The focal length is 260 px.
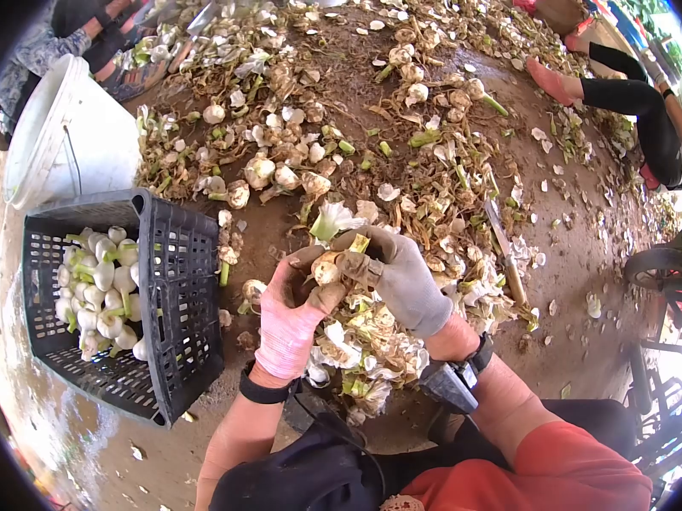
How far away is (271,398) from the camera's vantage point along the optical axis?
0.243m

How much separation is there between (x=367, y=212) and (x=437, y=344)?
0.278m

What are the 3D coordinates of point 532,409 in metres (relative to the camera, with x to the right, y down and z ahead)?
(0.212, 0.176, 0.196)

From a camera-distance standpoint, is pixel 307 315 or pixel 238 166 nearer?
pixel 307 315

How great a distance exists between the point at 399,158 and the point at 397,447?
633mm

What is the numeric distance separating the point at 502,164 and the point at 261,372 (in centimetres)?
63.1

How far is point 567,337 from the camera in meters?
0.520

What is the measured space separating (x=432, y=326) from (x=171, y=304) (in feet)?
1.057

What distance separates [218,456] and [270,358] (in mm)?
154

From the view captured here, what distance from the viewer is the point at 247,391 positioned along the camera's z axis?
0.236 m

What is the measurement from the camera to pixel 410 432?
473mm

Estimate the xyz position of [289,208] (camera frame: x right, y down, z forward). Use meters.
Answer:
(-0.094, -0.086, 0.468)

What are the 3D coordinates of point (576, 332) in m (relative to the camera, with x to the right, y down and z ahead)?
(0.703, 0.240, 0.519)

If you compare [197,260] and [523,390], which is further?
[197,260]

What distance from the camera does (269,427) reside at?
9.43 inches

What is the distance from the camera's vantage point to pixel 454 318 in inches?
9.52

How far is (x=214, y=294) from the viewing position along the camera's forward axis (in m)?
0.446

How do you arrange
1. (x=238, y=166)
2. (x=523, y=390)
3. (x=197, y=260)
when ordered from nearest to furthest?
(x=523, y=390) → (x=197, y=260) → (x=238, y=166)

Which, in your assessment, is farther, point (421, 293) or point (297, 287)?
point (297, 287)

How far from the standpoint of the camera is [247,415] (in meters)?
0.232

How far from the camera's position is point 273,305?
10.06 inches

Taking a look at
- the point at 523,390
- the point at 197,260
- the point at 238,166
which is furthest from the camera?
the point at 238,166

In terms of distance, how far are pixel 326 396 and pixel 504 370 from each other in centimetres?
33.4
